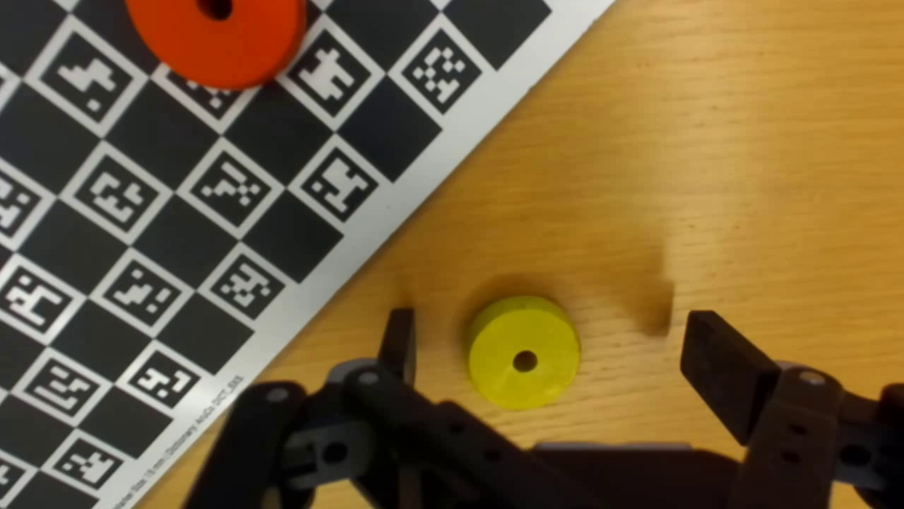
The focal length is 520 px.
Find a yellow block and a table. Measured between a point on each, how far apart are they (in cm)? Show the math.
Yellow block: at (520, 387), depth ≈ 16.2 cm
Table: at (763, 127), depth ≈ 15.1 cm
Offset in the image plane ≈ 10.5 cm
Depth offset = 16.2 - 15.1 = 1.1 cm
Total distance = sqrt(offset in the image plane^2 + depth offset^2) = sqrt(10.5^2 + 1.1^2) = 10.6 cm
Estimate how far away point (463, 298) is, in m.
0.162
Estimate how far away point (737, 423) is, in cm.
13.2
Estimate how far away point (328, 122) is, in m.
0.133
